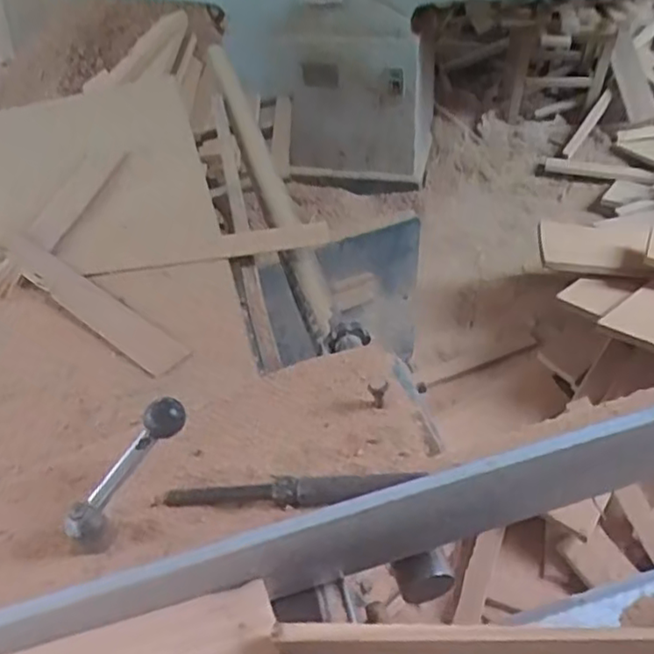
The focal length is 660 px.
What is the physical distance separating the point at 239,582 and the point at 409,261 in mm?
821

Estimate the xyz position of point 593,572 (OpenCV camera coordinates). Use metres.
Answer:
(0.537, 0.495, 1.327)

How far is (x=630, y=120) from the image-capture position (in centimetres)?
216.6

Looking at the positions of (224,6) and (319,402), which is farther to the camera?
(224,6)

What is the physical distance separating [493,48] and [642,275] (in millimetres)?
1155

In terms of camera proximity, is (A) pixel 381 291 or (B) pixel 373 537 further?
(A) pixel 381 291

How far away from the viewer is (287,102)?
2005 mm

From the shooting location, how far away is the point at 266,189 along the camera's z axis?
1.06 metres

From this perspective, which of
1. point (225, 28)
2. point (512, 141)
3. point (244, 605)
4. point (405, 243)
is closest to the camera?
point (244, 605)

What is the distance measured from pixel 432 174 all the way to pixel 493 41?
485 mm

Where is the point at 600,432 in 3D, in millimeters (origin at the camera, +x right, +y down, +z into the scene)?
(209, 81, 502)

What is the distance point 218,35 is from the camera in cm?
219.5

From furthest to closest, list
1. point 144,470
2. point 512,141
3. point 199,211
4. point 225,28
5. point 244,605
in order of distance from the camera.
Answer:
1. point 512,141
2. point 225,28
3. point 199,211
4. point 144,470
5. point 244,605

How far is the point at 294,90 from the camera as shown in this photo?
2106 millimetres

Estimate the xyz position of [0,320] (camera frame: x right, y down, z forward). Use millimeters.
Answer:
(-404, -8, 814)

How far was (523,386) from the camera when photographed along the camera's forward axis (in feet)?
5.68

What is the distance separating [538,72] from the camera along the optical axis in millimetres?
2243

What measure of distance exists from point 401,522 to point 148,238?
1.949 ft

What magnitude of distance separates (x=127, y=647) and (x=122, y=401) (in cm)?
29.3

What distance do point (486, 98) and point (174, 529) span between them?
219.3cm

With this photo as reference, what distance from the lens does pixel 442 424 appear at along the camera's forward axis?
170.8 centimetres

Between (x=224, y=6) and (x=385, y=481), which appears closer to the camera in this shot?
(x=385, y=481)

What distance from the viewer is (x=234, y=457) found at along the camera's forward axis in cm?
56.9
